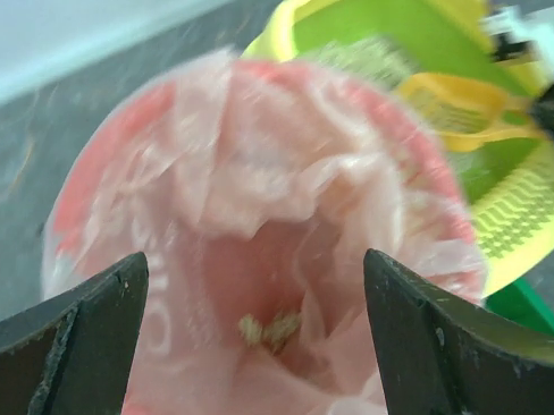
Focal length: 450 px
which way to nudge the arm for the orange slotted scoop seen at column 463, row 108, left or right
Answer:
Right
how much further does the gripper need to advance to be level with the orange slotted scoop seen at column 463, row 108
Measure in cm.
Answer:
Approximately 31.1cm
